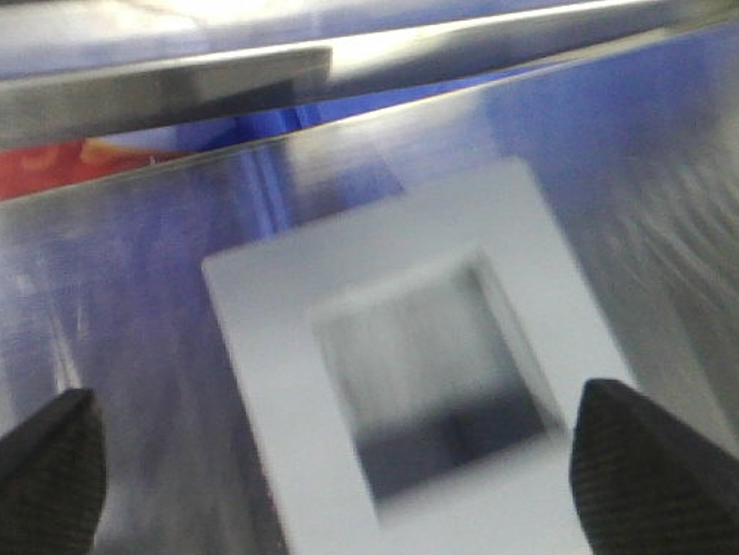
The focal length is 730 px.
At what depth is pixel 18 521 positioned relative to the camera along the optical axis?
0.289ft

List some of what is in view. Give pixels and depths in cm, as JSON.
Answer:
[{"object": "table", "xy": [711, 224], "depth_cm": 29.9}]

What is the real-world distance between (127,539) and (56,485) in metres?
0.15

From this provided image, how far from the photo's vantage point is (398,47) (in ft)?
0.91

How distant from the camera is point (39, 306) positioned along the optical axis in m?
0.25

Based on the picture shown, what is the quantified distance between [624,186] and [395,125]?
96mm

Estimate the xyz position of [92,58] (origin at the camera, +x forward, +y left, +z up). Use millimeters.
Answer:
(241, 93, 74)

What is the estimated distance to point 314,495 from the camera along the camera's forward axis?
16.6 centimetres

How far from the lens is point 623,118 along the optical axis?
0.31m

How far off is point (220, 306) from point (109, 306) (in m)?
0.09

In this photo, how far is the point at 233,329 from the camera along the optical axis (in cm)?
18.1

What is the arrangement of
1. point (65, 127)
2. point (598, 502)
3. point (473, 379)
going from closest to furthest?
point (598, 502) → point (473, 379) → point (65, 127)

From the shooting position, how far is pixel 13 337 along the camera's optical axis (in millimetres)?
245

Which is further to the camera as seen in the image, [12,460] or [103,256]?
[103,256]

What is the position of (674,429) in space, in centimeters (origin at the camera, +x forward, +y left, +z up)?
(10.7, -4.3, -2.1)

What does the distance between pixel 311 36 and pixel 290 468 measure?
6.87 inches

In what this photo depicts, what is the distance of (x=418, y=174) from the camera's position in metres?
0.28

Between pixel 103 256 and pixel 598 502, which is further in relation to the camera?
pixel 103 256
